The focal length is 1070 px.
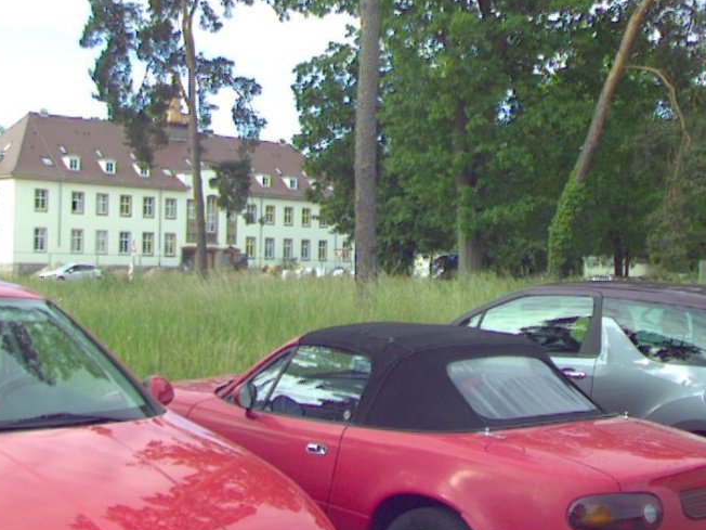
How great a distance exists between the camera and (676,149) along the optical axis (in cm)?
4521

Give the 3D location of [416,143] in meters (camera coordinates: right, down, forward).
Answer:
(2.72, -5.20, 48.43)

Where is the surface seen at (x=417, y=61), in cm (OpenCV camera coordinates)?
(269, -840, 4663)

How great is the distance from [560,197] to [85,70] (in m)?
24.3

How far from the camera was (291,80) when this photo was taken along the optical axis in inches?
3012

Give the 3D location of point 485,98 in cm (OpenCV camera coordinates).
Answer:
(532, -659, 4484)

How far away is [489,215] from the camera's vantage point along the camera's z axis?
46.4 meters

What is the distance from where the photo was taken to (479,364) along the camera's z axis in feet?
16.1

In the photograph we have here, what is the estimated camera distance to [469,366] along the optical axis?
4.85m

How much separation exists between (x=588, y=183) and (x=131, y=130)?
76.3ft

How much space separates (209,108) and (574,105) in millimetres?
20991

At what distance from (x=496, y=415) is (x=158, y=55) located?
5176 centimetres

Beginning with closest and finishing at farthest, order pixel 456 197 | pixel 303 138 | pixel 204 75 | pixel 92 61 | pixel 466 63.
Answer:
pixel 466 63 → pixel 456 197 → pixel 92 61 → pixel 204 75 → pixel 303 138

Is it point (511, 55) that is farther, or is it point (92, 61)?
point (92, 61)

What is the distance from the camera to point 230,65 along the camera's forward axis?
56.3 m

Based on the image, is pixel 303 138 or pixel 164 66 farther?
pixel 303 138

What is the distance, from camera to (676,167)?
4378 centimetres

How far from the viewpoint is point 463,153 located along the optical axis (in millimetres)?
45831

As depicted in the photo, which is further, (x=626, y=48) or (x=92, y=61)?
(x=92, y=61)

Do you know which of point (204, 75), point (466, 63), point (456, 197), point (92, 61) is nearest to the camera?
point (466, 63)

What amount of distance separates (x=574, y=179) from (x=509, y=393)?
40.5 m

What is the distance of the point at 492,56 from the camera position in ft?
150

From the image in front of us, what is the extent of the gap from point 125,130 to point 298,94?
939 inches
